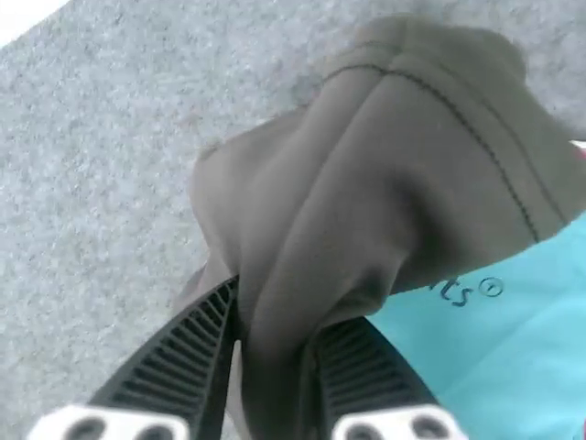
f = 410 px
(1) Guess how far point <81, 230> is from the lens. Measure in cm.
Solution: 32.8
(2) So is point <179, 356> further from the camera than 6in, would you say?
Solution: No
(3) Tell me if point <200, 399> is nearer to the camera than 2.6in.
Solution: No
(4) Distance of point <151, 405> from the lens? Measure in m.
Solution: 0.081
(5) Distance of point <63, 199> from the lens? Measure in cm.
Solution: 33.3
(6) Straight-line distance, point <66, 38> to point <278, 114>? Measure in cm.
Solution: 19.8
